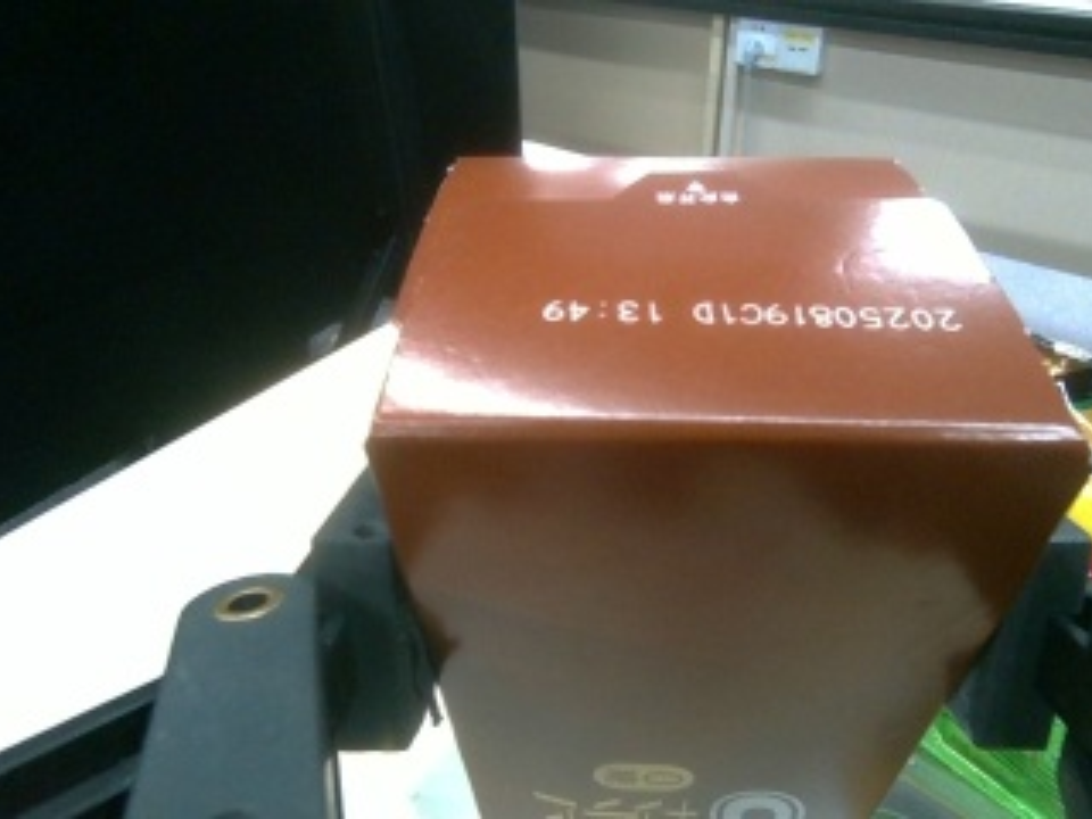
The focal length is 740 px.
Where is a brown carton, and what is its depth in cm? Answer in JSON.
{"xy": [714, 513], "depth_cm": 6.2}
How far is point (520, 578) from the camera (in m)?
0.07
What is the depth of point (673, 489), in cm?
6.0
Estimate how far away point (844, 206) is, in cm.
8.0
